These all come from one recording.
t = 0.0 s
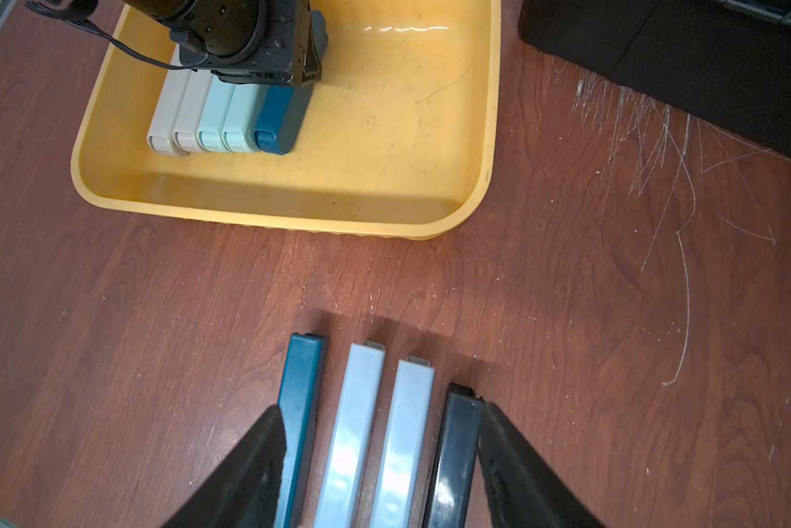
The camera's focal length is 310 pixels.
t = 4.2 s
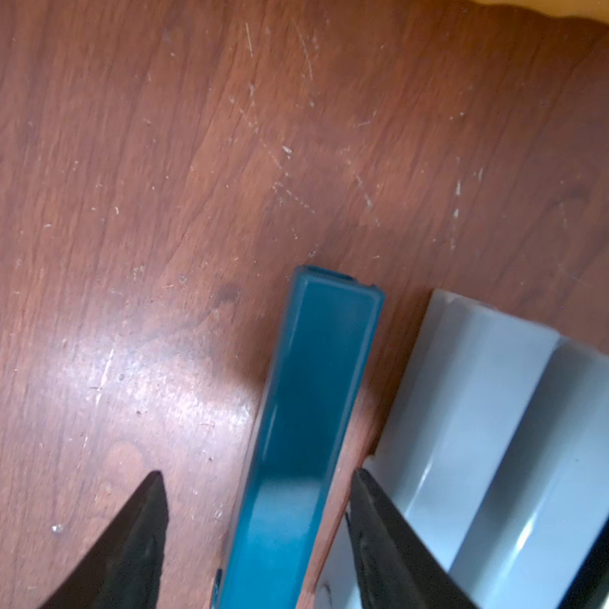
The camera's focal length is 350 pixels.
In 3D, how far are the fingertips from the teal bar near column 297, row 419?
0.9 inches.
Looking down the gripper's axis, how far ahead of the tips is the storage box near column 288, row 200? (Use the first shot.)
9.0 inches.
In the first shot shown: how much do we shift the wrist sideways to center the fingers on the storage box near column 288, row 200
Left by 3.9 inches.
